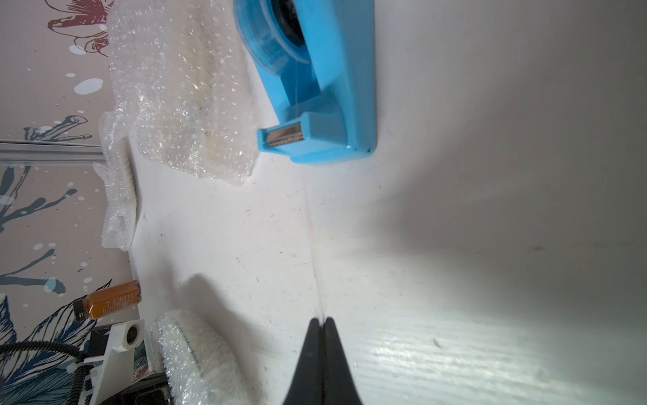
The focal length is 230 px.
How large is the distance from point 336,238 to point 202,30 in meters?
0.179

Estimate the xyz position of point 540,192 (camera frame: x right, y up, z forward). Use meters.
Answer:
(0.075, 0.003, 0.077)

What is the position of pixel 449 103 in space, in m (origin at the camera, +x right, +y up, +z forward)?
(0.052, 0.037, 0.091)

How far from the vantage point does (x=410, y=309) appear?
0.114 meters

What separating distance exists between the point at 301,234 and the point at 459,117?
10.9cm

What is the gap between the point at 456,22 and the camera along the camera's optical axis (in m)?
0.087

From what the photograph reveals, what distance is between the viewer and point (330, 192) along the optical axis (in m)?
0.136

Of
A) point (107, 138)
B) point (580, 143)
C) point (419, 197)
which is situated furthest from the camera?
point (107, 138)

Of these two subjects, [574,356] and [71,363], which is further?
[71,363]

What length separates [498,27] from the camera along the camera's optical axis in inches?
3.14

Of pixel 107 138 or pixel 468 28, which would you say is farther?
pixel 107 138

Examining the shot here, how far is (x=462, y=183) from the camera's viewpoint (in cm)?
9.2

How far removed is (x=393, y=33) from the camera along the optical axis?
10.2cm

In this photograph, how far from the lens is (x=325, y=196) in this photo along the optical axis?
0.456 ft

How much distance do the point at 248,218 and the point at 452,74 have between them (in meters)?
0.170

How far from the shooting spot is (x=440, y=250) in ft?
0.332

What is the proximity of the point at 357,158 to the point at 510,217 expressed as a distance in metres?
0.067
